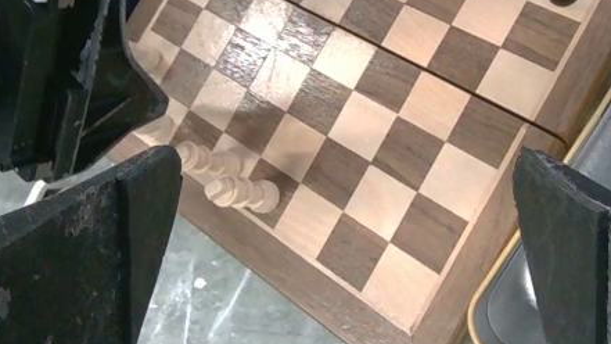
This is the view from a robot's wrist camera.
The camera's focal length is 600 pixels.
In the pointing direction, the distance still to close between the jaws and the board at 359,63 is 15 centimeters.
